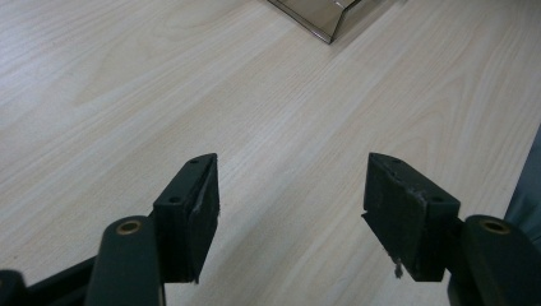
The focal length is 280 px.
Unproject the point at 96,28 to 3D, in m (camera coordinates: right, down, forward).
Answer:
(-0.126, -0.091, 0.200)

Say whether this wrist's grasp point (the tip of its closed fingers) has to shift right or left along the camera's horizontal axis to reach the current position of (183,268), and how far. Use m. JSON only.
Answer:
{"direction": "left", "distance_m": 0.033}

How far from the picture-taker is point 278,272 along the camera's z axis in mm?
135

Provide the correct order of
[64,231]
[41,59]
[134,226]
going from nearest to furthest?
[134,226] < [64,231] < [41,59]

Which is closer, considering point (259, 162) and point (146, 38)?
point (259, 162)

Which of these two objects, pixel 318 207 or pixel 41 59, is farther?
pixel 41 59

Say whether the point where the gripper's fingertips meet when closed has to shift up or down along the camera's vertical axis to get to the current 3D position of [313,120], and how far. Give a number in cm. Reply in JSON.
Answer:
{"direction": "up", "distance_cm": 2.8}

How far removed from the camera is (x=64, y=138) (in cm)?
15.6

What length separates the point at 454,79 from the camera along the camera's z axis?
21.4cm

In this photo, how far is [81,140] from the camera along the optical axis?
157 millimetres

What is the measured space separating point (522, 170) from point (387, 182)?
15.9 cm

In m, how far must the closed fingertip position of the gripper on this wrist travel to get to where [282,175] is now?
0.049

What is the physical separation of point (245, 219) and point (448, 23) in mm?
252

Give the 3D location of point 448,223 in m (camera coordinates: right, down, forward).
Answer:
(0.045, 0.018, 0.069)

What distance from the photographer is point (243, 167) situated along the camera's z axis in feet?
0.526

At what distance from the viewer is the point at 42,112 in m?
0.163

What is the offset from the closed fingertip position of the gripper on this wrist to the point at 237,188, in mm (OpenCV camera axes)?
(-28, 13, 42)

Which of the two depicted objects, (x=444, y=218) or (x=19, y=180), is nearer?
(x=444, y=218)

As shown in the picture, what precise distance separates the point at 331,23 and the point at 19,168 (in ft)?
0.715

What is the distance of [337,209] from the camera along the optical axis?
15.4 centimetres

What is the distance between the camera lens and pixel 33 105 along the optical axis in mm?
164

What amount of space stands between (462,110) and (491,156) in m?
0.038

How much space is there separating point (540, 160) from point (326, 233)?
0.728 feet

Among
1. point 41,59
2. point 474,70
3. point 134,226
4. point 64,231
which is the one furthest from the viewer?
point 474,70

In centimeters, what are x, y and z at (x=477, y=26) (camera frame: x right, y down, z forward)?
(19.0, -11.5, 25.0)

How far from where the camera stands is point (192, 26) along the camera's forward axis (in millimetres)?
213

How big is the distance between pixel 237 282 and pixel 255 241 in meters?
0.021
